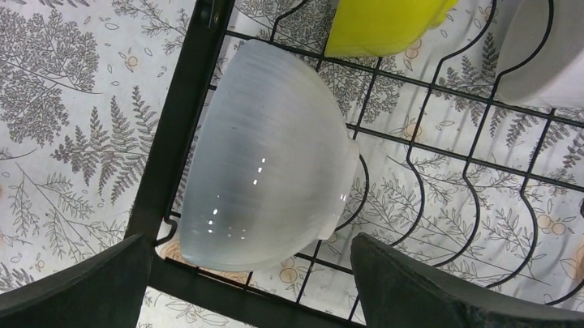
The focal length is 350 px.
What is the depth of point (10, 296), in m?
0.08
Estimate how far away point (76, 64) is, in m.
0.27
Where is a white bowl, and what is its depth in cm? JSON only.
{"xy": [275, 155], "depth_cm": 13.4}
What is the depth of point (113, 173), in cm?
27.2
